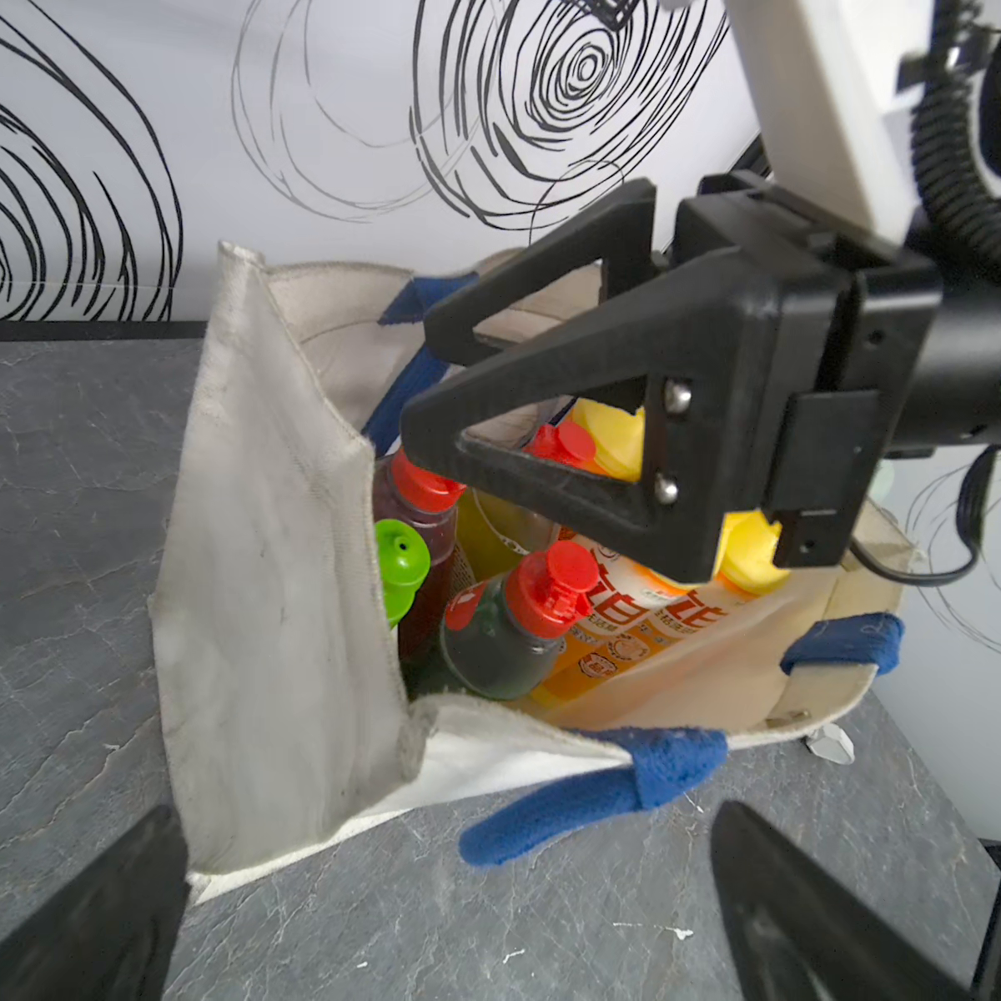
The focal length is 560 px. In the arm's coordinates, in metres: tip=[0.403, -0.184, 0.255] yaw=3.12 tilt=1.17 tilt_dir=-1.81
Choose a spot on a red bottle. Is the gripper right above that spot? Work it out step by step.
Red bottle: pixel (411, 495)
Where the gripper would land: (219, 913)
Offset right in the image ≈ 0.016 m
Offset up in the image ≈ 0.114 m
Image right, in the arm's axes = (cos(yaw), sin(yaw)) = (cos(3.12), sin(3.12)) = (-1.000, 0.022)
Image up, in the arm's axes = (-sin(yaw), cos(yaw)) = (-0.022, -1.000)
Move = offset right × image right + offset up × image up = 0.016 × (-1.000, 0.022) + 0.114 × (-0.022, -1.000) = (-0.019, -0.114) m
Target = tip + move = (0.403, -0.184) + (-0.019, -0.114) = (0.384, -0.298) m
Distance to move = √((-0.019)² + (-0.114)²) = 0.116 m
Lined up (within 0.02 m)? 0.116 ≥ 0.02, so no
